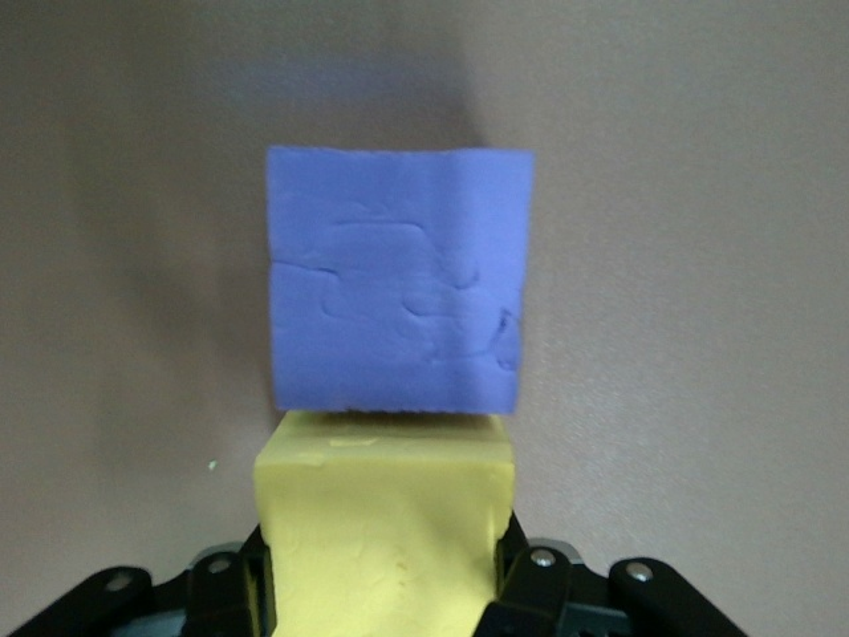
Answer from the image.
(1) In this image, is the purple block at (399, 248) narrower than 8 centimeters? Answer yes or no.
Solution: yes
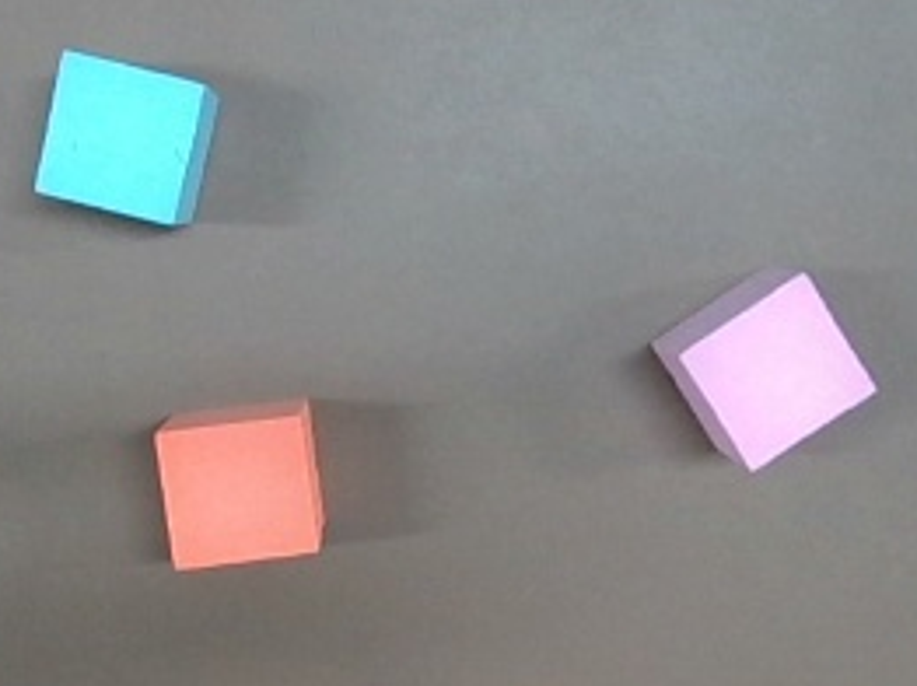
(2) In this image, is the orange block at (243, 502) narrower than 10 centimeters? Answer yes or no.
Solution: yes
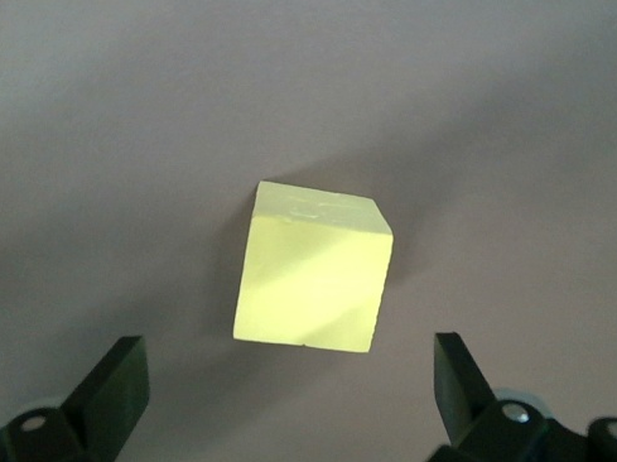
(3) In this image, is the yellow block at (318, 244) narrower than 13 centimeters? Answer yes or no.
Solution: yes
